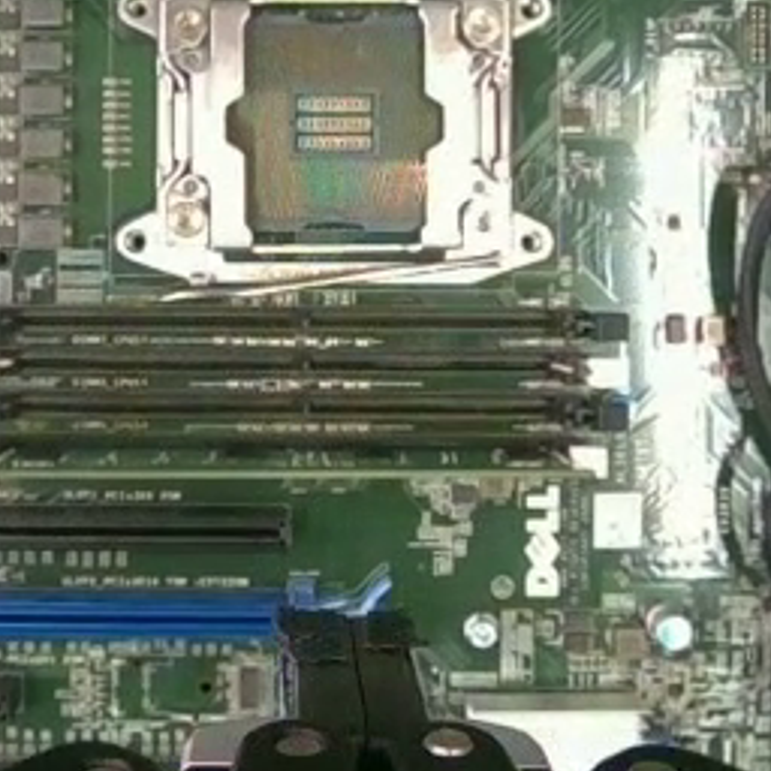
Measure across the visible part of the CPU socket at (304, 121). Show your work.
Real size ≈ 8.4 cm
Opposite edges: (158, 121), (510, 121)
Size in the image = 510 - 158 = 352 px
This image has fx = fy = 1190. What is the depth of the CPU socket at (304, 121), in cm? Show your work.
Distance = focal length · real size / size in the image = 1190 · 8.4 / 352 = 28.4 cm
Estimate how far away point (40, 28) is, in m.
0.285
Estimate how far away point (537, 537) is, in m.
0.284
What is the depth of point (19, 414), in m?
0.282
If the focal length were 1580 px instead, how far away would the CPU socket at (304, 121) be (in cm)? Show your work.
Distance = focal length · real size / size in the image = 1580 · 8.4 / 352 = 37.7 cm
